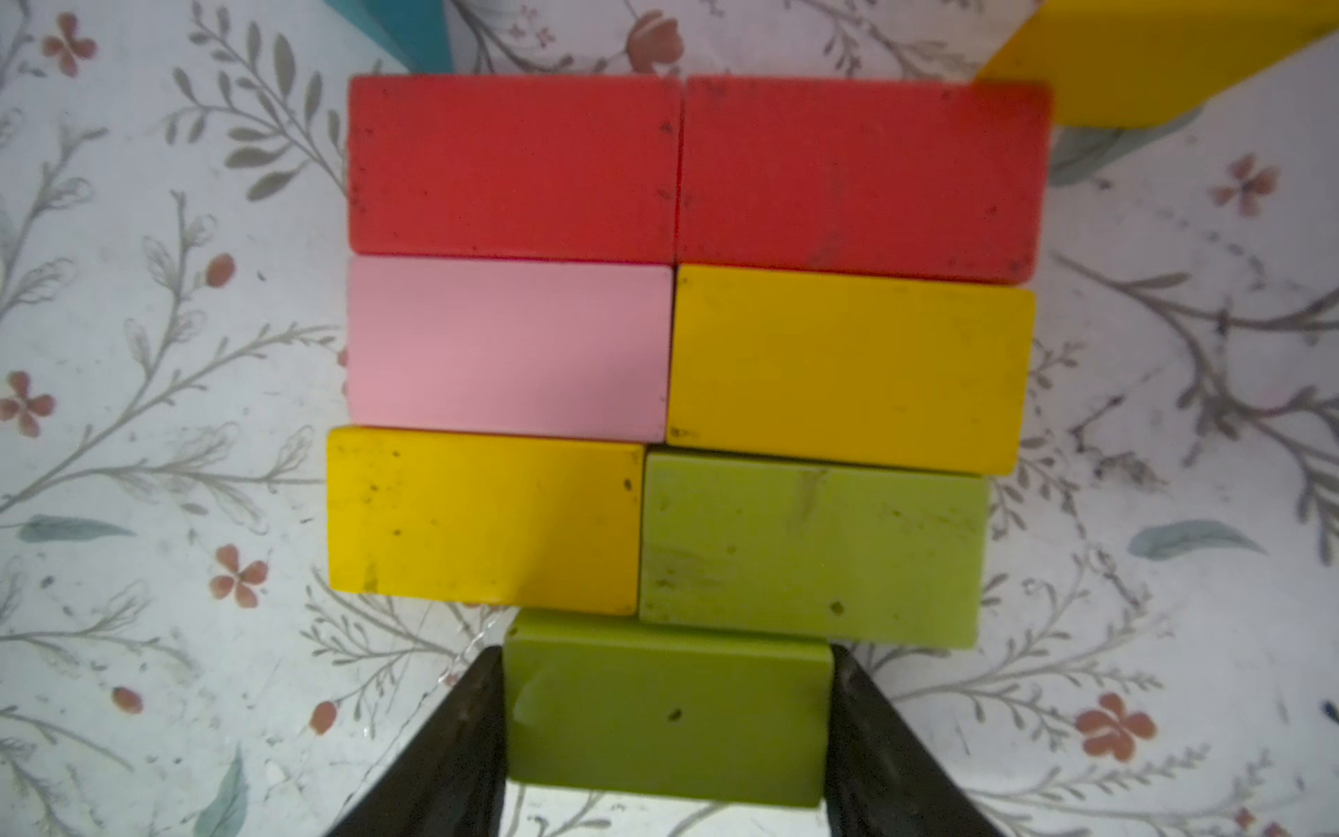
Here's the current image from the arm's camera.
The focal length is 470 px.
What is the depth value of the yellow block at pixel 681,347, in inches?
3.3 in
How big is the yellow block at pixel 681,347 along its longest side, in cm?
6.0 cm
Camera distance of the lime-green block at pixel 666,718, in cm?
8.5 cm
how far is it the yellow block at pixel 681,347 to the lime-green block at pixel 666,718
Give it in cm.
6.3 cm
